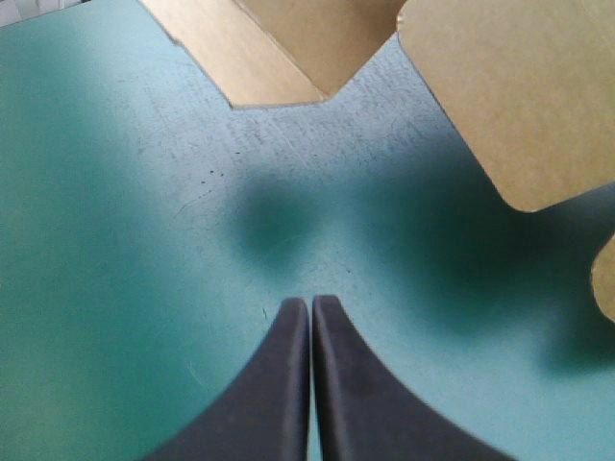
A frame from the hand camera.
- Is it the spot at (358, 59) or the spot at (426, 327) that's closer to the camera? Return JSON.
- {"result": "spot at (426, 327)"}
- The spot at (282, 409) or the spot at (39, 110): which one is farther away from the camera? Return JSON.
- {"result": "spot at (39, 110)"}
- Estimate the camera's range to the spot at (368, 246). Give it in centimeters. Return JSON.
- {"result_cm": 33.5}
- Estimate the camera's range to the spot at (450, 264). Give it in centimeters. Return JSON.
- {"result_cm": 31.8}
